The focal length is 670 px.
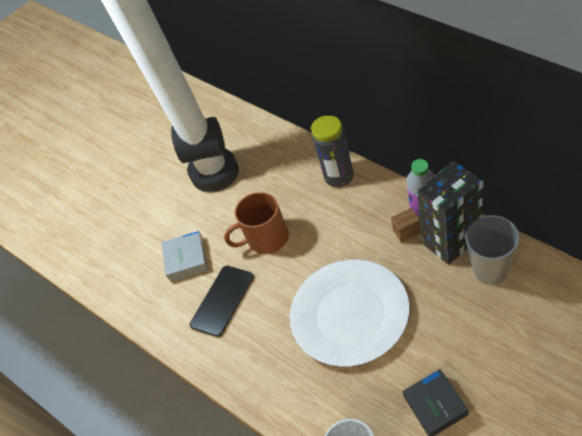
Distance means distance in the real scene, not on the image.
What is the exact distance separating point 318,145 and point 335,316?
1.079ft

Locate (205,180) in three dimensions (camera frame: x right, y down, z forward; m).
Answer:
(-0.173, -0.076, 1.426)

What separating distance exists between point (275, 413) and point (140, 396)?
91.8 centimetres

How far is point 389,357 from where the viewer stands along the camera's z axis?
3.731 feet

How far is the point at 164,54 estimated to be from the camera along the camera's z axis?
1.180 meters

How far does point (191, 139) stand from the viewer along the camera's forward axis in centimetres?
134.6

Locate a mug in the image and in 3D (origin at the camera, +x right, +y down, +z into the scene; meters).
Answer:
[256, 214], at (-0.065, -0.006, 1.350)

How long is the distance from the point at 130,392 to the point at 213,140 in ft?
3.044

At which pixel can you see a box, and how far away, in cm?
(434, 403), 104.3 cm

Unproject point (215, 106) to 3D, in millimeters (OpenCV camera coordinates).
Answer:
(-171, -258, 1608)

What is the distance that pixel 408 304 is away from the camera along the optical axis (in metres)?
1.170

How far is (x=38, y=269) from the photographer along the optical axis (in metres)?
1.427

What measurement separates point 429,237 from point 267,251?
0.319 meters

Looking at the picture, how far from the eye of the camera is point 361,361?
112.7 cm

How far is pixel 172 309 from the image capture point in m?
1.297

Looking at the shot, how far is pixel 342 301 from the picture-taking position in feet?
3.998
